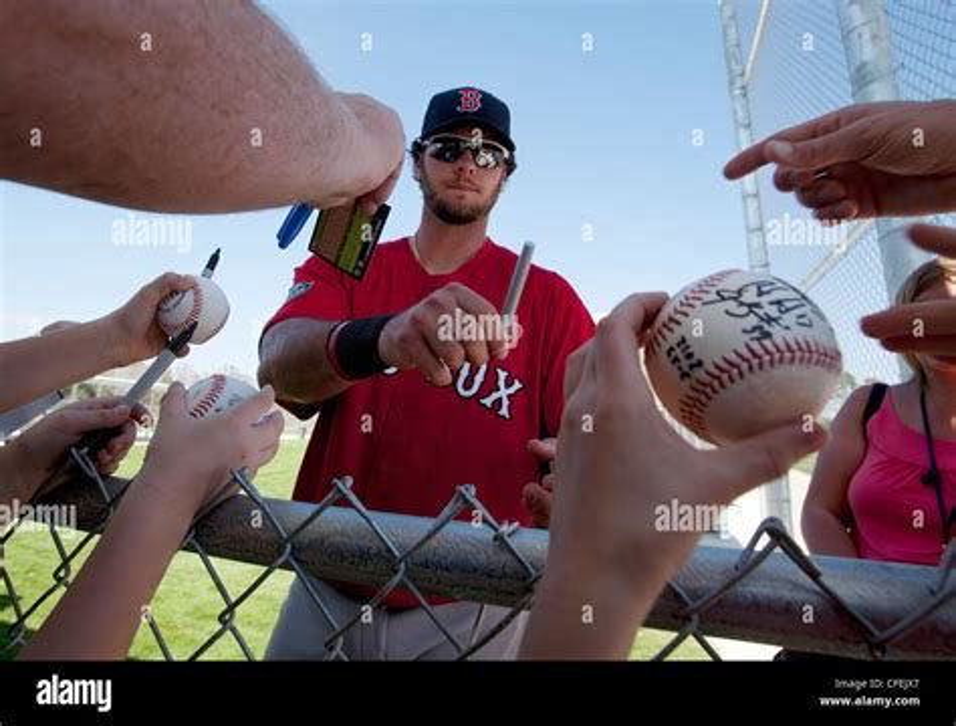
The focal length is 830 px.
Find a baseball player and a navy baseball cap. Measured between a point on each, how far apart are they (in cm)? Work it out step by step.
Baseball player: at (422, 382), depth ≈ 140.1 cm
Navy baseball cap: at (468, 113), depth ≈ 163.1 cm
Offset across the image ≈ 52.9 cm
Depth offset = 163.1 - 140.1 = 23.0 cm
Distance = sqrt(offset across the image^2 + depth offset^2) = sqrt(52.9^2 + 23.0^2) = 57.7 cm
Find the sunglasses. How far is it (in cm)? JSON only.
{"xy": [466, 144], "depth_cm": 163.3}
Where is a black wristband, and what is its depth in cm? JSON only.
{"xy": [360, 347], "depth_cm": 116.2}
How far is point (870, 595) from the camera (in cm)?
66.4
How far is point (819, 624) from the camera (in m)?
0.670
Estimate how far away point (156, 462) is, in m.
0.892
